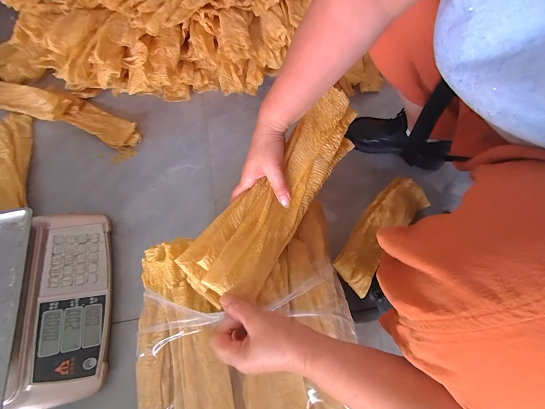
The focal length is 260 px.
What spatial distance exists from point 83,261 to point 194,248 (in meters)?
0.323

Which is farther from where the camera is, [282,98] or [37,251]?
[37,251]

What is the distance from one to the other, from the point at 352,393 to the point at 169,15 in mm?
775

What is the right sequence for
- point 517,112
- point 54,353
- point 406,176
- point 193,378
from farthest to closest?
point 406,176 → point 54,353 → point 193,378 → point 517,112

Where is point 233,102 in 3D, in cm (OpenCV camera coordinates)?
(-11.0, -29.0, 74.6)

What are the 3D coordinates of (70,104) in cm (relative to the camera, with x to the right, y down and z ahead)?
(-54.2, -26.9, 70.3)

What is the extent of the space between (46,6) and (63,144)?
1.068 ft

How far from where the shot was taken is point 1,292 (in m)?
0.452

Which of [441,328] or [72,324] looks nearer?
[441,328]

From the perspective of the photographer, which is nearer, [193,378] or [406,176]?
[193,378]

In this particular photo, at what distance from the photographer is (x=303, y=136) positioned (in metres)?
0.399

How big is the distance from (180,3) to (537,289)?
792 millimetres

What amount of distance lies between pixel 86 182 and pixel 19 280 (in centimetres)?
26.0

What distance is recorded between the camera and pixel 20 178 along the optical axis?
0.633m

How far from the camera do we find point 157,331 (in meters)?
0.363

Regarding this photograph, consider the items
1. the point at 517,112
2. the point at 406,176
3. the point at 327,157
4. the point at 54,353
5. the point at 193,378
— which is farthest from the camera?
the point at 406,176

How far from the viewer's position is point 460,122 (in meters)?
0.347

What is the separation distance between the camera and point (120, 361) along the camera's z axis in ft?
1.643

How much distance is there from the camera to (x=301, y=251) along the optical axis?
1.328 ft

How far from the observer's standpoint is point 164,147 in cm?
68.1

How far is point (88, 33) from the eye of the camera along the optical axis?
61.3 cm

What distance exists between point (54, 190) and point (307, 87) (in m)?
0.650

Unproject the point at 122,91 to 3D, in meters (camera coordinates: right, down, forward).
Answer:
(-0.427, -0.321, 0.746)
